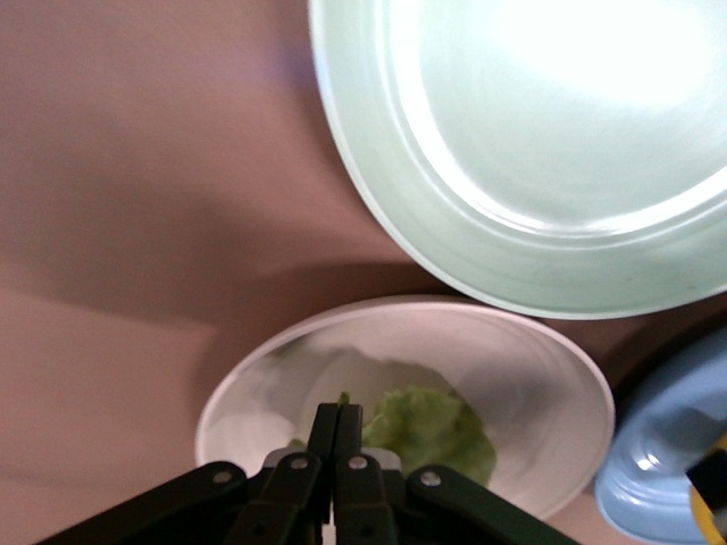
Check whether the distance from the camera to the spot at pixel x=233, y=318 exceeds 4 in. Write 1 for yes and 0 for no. 1
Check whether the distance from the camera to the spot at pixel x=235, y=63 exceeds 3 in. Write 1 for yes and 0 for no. 1
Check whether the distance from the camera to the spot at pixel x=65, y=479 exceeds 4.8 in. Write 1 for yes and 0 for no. 1
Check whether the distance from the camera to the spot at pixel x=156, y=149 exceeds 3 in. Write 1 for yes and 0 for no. 1
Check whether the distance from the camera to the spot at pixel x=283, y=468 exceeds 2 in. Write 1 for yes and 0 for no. 1
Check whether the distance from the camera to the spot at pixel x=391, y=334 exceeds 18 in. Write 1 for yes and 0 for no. 0
